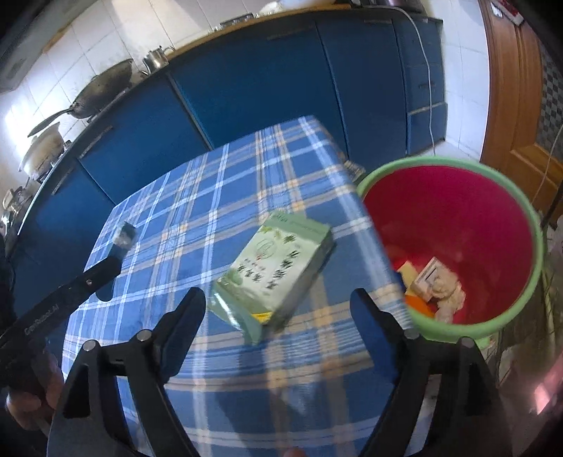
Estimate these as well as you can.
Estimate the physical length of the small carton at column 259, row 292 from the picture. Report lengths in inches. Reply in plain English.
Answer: Judging from the image, the small carton at column 259, row 292 is about 3.9 in long.
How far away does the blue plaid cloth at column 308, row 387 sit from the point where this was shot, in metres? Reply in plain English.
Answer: The depth of the blue plaid cloth at column 308, row 387 is 0.113 m.
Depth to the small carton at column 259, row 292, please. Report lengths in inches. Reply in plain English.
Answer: Relative to the camera, the small carton at column 259, row 292 sits at a depth of 5.7 in.
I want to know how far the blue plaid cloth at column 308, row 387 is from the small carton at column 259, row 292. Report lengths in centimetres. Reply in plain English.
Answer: The segment joining the blue plaid cloth at column 308, row 387 and the small carton at column 259, row 292 has a length of 7.5 cm.
